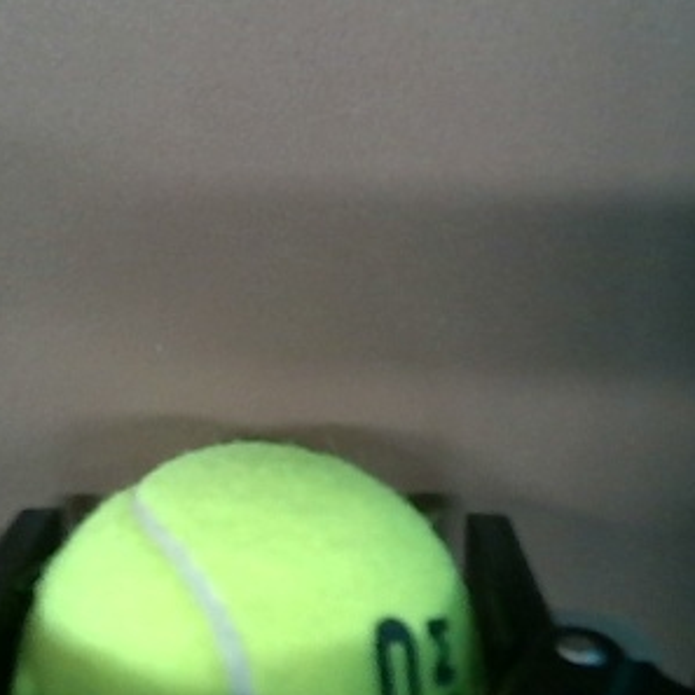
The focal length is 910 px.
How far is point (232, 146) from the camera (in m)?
0.145
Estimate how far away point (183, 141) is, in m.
0.145
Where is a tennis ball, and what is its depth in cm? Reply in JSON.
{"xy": [256, 616], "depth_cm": 11.1}
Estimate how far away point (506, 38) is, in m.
0.143
